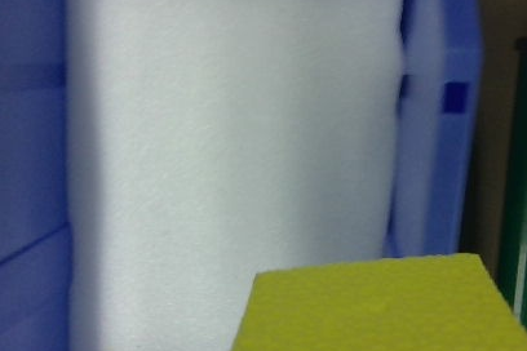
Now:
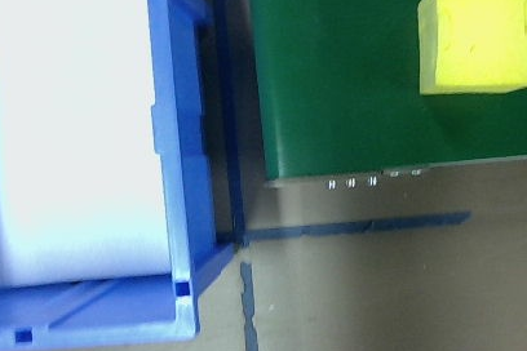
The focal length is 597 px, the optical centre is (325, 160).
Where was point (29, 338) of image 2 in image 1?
out of view
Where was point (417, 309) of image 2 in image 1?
out of view
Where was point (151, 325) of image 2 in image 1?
out of view
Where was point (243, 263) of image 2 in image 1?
out of view
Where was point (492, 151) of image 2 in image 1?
out of view
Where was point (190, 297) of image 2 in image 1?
out of view
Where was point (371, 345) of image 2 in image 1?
out of view
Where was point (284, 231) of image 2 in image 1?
out of view
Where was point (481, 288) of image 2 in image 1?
out of view
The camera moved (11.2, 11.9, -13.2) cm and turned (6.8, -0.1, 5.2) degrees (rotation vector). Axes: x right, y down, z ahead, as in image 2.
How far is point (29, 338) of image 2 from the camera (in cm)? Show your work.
Same point in image 1: out of view, so can't triangulate
Depth by eye ≈ 34.8 cm
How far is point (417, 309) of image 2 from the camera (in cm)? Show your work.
Same point in image 1: out of view, so can't triangulate
Depth by eye ≈ 47.8 cm
